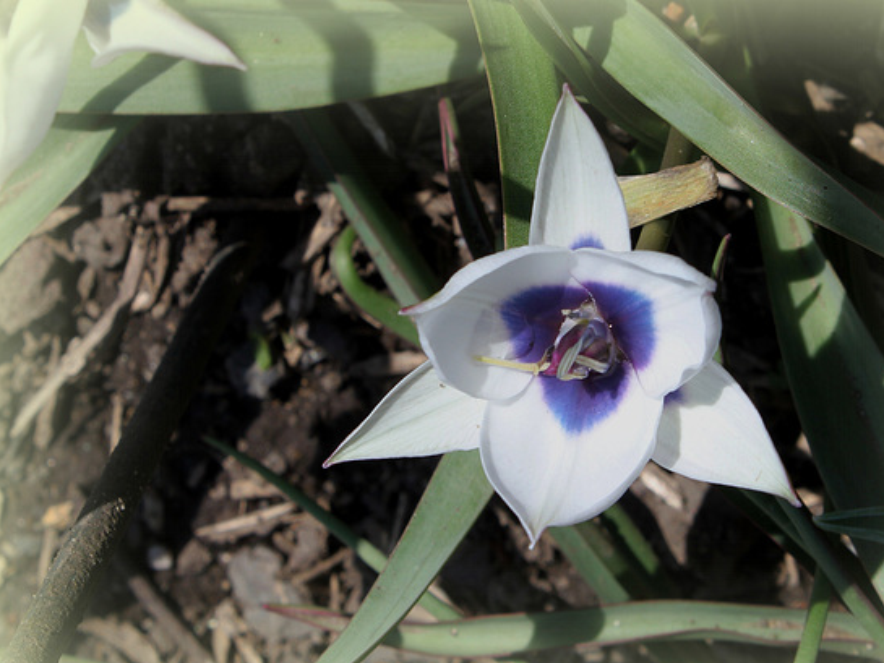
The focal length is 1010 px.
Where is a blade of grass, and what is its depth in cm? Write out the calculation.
Pixel: (607, 629)
Endpoints: (271, 610), (860, 629)
Apparent span = sqrt((860 - 271)^2 + (629 - 610)^2) = 589 px
Physical span: about 10.6 cm
Distance = focal length * physical span / apparent span = 1010 * 10.6 / 589 = 18.2 cm
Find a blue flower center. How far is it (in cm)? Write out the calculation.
Pixel: (578, 346)
Endpoints: (500, 310), (633, 372)
Apparent span = sqrt((633 - 500)^2 + (372 - 310)^2) = 147 px
Physical span: about 2.0 cm
Distance = focal length * physical span / apparent span = 1010 * 2.0 / 147 = 13.7 cm
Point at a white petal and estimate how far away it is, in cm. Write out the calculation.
Pixel: (568, 449)
Endpoints: (492, 483), (660, 407)
Apparent span = sqrt((660 - 492)^2 + (483 - 407)^2) = 184 px
Physical span: about 2.4 cm
Distance = focal length * physical span / apparent span = 1010 * 2.4 / 184 = 13.2 cm
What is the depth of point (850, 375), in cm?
16.3
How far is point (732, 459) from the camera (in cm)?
12.8
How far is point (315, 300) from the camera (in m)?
0.234
